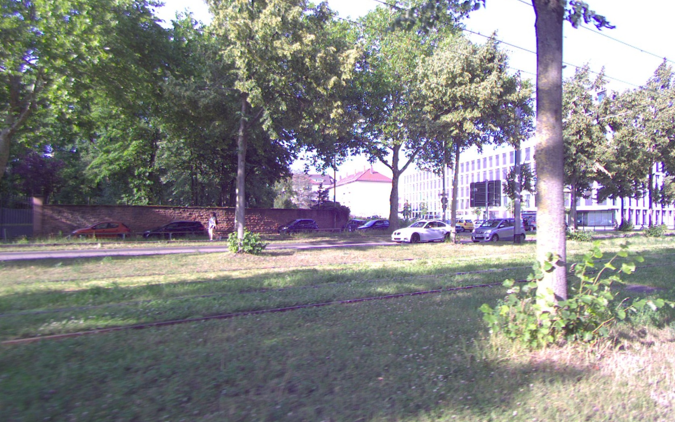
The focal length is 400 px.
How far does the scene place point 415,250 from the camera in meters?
15.3

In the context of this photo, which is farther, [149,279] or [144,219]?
[144,219]

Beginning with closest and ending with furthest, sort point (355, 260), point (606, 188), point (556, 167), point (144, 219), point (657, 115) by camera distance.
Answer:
point (556, 167) < point (355, 260) < point (657, 115) < point (144, 219) < point (606, 188)

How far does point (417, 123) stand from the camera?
18.9 metres

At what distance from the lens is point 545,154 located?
3866mm

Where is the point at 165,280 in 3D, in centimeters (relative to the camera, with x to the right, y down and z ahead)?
(-355, 138, 825)

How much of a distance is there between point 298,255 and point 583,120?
1796cm

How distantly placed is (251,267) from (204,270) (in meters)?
1.15

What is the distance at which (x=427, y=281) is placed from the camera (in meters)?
8.01

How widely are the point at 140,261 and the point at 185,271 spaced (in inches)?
117

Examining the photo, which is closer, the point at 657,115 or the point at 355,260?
the point at 355,260

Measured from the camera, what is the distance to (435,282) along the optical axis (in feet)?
26.4

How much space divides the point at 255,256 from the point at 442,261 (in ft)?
18.8

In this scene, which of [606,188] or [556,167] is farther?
[606,188]

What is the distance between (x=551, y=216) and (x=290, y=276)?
5.62 meters

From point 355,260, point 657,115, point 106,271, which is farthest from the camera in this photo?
point 657,115

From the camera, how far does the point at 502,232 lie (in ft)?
76.5

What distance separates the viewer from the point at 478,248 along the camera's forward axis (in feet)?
55.4

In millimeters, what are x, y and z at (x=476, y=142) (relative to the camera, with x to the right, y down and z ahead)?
(6698, -3151, 18933)

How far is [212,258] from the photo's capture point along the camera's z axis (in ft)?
40.3

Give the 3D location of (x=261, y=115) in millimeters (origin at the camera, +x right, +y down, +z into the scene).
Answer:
(-2566, -3066, 13404)

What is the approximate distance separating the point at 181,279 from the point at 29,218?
96.6 feet

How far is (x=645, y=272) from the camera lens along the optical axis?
10206mm
